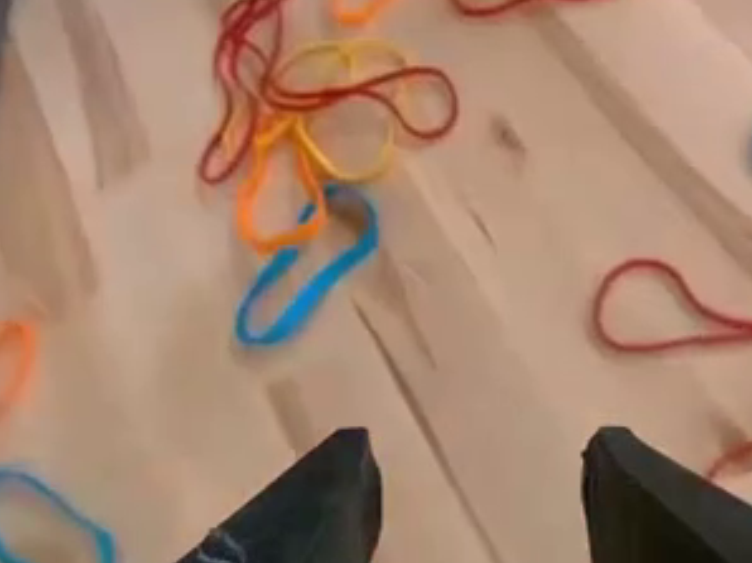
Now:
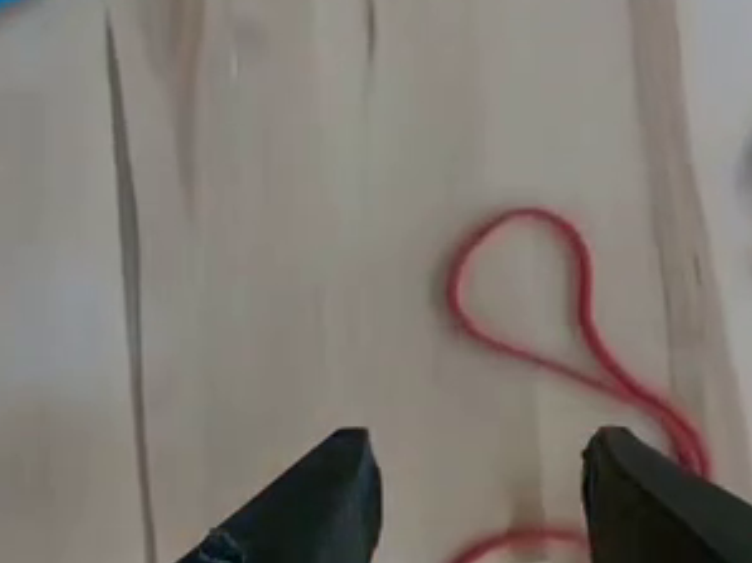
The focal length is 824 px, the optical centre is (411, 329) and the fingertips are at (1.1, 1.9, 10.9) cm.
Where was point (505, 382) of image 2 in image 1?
[667, 367]
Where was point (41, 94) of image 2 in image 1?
[337, 354]
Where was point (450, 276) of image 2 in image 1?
[597, 327]
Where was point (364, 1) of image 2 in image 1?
[471, 216]
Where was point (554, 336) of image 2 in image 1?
[682, 324]
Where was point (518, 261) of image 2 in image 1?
[632, 297]
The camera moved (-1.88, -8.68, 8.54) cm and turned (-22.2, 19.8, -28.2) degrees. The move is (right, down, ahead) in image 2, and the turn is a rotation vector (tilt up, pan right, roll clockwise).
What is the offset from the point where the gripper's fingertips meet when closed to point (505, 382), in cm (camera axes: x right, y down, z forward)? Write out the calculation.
In image 1: (667, 367)
Lens distortion: small
Without the rotation = (667, 367) rotated by (22.2, -19.8, 28.2) degrees = (417, 101)
Disparity in y = 101 − 382 = -281 px
Pixels from centre = 101 − 329 = -228 px
Depth = (focal length × move down − pixels from centre × move ahead) ÷ disparity = (824 × (-8.68) − (-228) × 8.54) ÷ (-281) = (-7152.32 − (-1947.12)) ÷ (-281) = -5205.2 ÷ (-281) = 18.5 cm
Right of the camera = (x − centre x) × depth ÷ focal length = (505 − 411) × 18.5 ÷ 824 = 2.1 cm
Down from the camera = (y − centre y) × depth ÷ focal length = (382 − 329) × 18.5 ÷ 824 = 1.2 cm
Offset = (right, down, depth) − fingertips = (2.1, 1.2, 18.5) − (1.1, 1.9, 10.9) = (1.0, -0.7, 7.6) cm
Between the fingers? no
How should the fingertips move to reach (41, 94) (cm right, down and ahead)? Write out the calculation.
In image 1: (337, 354)
Lens distortion: small
Without the rotation = (337, 354) rotated by (22.2, -19.8, 28.2) degrees = (103, -108)
Disparity in y = -108 − 94 = -202 px
Pixels from centre = -108 − 329 = -437 px
Depth = (focal length × move down − pixels from centre × move ahead) ÷ disparity = (824 × (-8.68) − (-437) × 8.54) ÷ (-202) = (-7152.32 − (-3731.98)) ÷ (-202) = -3420.34 ÷ (-202) = 16.9 cm
Right of the camera = (x − centre x) × depth ÷ focal length = (41 − 411) × 16.9 ÷ 824 = -7.6 cm
Down from the camera = (y − centre y) × depth ÷ focal length = (94 − 329) × 16.9 ÷ 824 = -4.8 cm
Offset = (right, down, depth) − fingertips = (-7.6, -4.8, 16.9) − (1.1, 1.9, 10.9) = (-8.7, -6.7, 6.0) cm
Between the fingers? no
